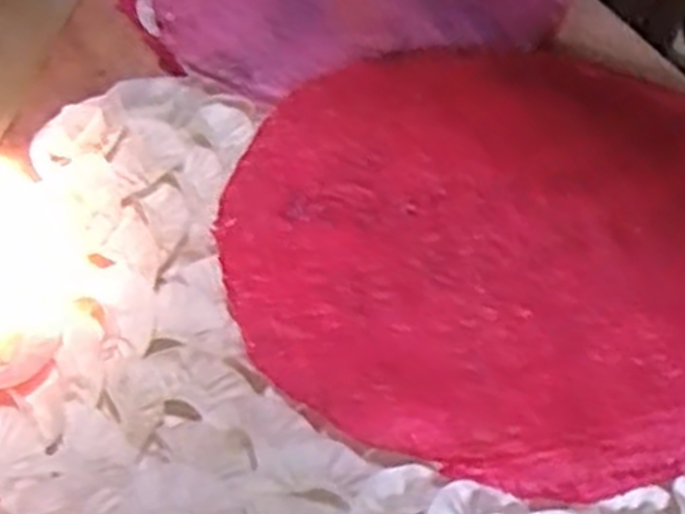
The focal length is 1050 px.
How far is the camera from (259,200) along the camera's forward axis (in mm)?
626

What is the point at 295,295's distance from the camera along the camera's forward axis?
58.3cm

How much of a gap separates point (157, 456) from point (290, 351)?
0.293 feet

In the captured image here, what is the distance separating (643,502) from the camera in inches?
21.21

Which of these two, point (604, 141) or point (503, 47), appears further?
point (503, 47)

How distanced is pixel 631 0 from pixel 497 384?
0.372 meters

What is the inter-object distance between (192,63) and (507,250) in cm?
25.6

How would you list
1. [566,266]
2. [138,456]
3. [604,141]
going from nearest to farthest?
[138,456], [566,266], [604,141]

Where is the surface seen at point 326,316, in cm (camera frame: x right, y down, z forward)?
(-0.9, 3.2, 57.5)

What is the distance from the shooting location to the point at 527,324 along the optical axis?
0.575 m

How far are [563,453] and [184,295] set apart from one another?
0.736 ft

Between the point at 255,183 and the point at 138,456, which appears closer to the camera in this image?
the point at 138,456

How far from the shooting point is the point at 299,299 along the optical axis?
582 millimetres

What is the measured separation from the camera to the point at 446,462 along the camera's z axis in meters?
0.535

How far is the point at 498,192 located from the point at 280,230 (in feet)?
0.432

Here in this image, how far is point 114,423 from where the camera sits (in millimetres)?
545

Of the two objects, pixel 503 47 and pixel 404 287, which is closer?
pixel 404 287

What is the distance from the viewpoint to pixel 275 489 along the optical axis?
529 millimetres

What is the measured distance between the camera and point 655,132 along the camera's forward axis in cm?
67.4

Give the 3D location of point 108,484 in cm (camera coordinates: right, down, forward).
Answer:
(-11.9, 11.6, 52.9)

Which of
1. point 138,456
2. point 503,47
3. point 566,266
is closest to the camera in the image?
point 138,456

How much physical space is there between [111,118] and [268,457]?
25.1cm

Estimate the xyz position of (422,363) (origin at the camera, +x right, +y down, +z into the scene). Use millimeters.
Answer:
(42, 57, 559)
